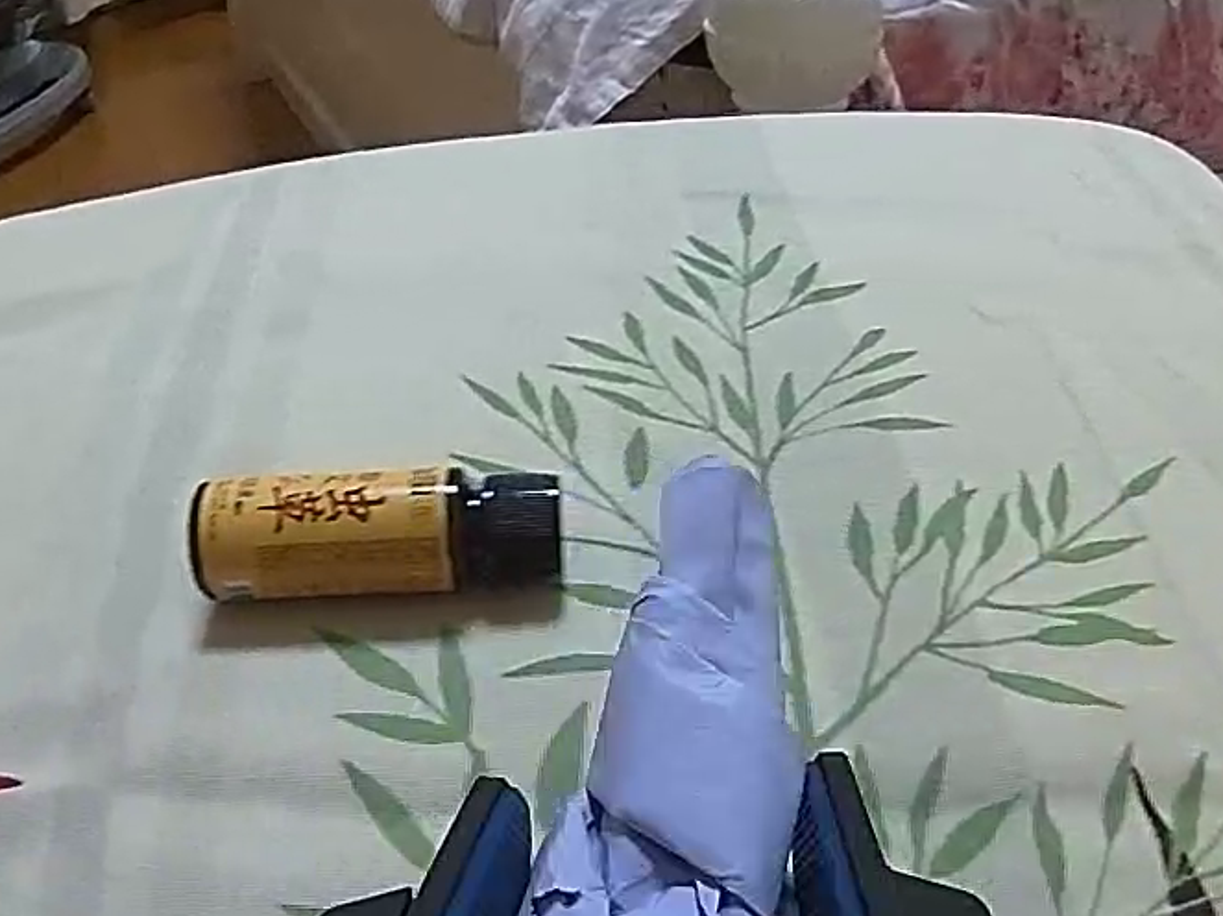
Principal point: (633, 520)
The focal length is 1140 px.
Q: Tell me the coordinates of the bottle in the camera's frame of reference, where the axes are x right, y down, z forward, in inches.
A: (-2.0, 0.1, 7.9)
